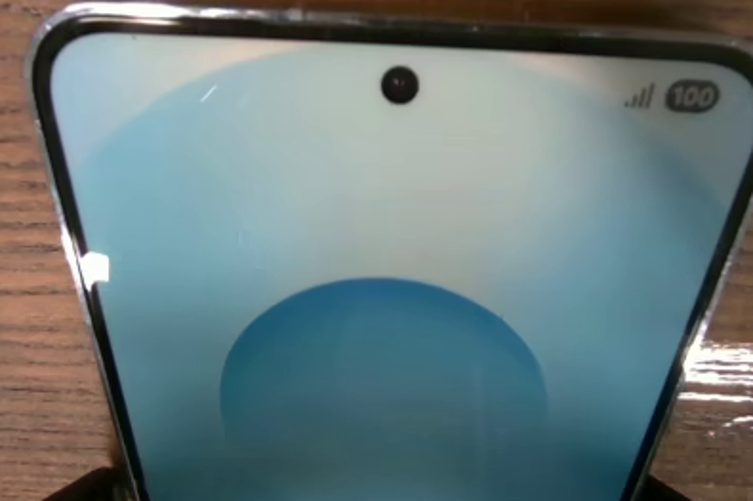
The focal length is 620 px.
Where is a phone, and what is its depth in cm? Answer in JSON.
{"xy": [405, 214], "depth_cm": 6.3}
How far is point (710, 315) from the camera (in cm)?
7.9
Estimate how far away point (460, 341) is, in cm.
7.1
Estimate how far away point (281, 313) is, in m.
0.069
